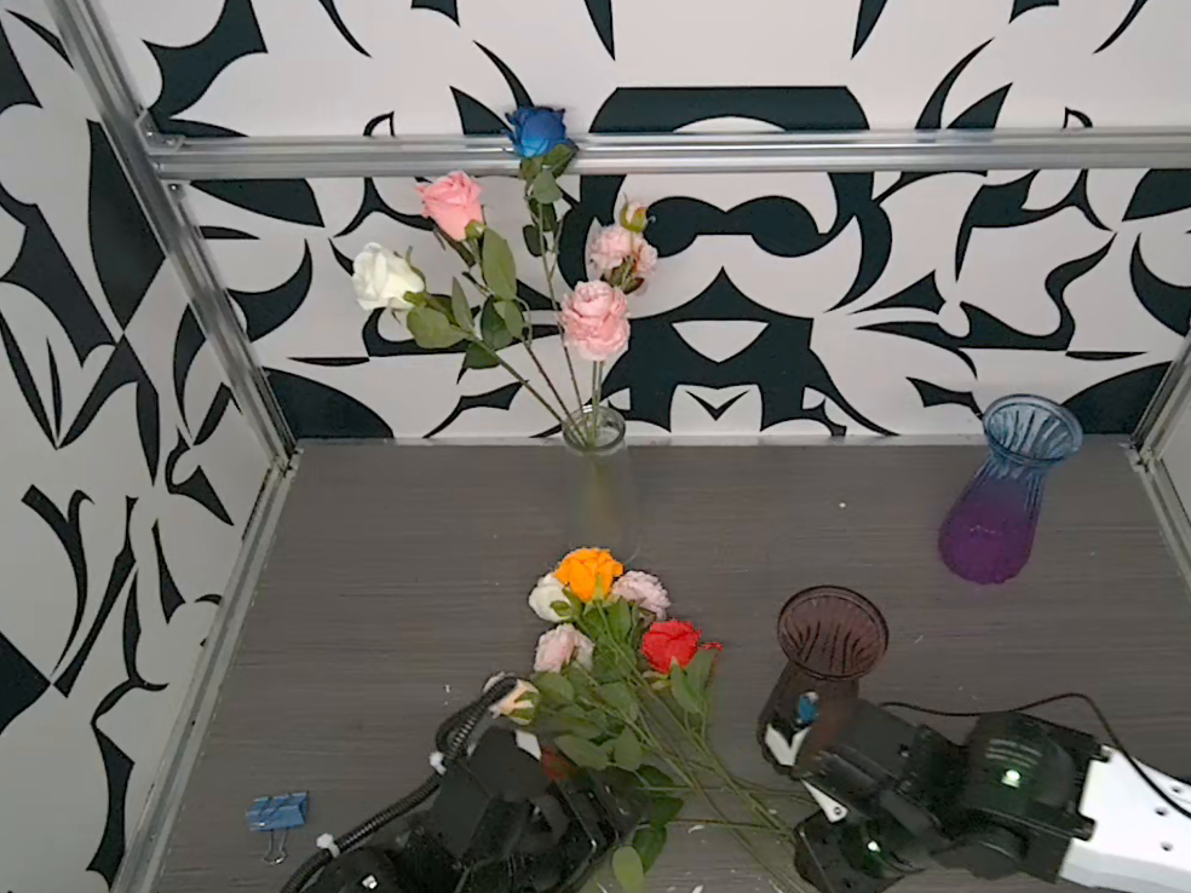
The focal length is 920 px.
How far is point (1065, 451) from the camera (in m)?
0.951
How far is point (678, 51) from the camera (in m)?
0.900
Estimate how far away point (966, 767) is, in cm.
51.7
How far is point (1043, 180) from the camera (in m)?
1.012
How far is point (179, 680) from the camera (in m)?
1.037
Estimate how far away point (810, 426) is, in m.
1.271
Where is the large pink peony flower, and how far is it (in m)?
(594, 315), 0.881 m
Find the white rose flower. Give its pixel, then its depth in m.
(384, 277), 0.766 m
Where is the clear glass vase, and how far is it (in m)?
(592, 428), 0.999 m
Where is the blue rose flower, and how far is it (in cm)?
(541, 134), 88.4 cm
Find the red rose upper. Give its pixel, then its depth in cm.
(669, 645), 97.8 cm
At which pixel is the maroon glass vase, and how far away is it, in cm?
(829, 637), 83.8 cm
